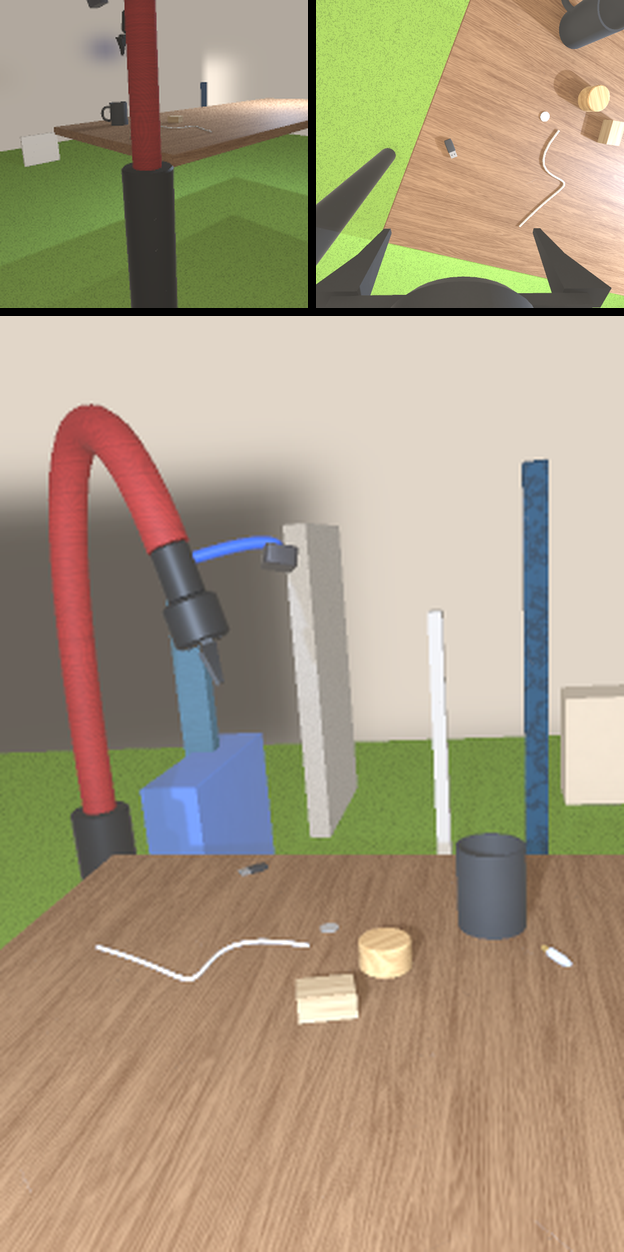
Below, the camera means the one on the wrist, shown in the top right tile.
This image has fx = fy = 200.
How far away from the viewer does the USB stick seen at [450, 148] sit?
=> 0.353m
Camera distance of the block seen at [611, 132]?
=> 0.393m
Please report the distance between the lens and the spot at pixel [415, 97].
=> 1.145m
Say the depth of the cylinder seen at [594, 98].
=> 0.364m
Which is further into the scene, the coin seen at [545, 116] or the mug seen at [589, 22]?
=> The coin
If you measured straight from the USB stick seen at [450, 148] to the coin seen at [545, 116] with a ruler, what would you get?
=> 0.194m
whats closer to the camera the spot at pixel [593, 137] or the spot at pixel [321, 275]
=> The spot at pixel [593, 137]
